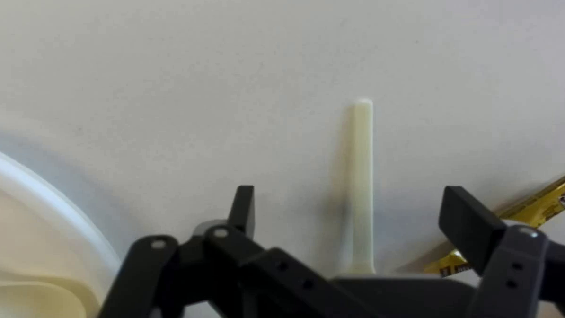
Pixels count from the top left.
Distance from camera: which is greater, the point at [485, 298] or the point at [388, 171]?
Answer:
The more distant is the point at [388, 171].
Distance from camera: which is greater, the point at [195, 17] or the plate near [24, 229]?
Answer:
The more distant is the plate near [24, 229].
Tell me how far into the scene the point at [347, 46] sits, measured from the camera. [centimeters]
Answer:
It's roughly 16.7 cm from the lens.
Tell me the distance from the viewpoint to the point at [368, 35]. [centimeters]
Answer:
About 16.6 cm.
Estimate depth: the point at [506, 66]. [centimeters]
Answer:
The point at [506, 66] sits about 17.5 cm away.
